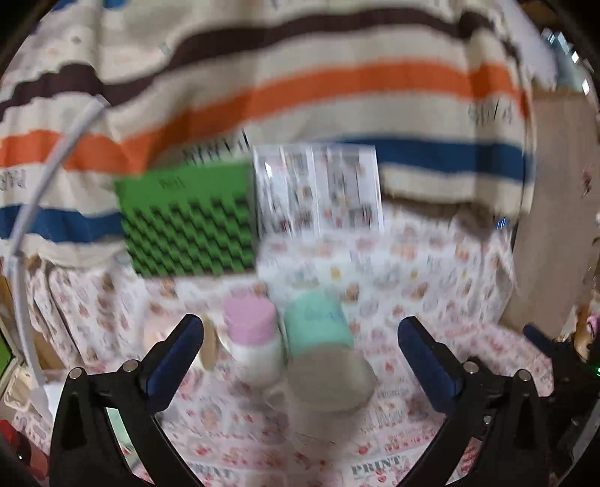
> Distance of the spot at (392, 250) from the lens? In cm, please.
32.2
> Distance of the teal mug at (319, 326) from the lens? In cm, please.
26.9
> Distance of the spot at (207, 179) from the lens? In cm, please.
22.9
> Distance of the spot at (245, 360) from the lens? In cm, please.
25.8
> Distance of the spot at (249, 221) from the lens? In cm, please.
25.5
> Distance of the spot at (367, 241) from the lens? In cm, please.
35.4
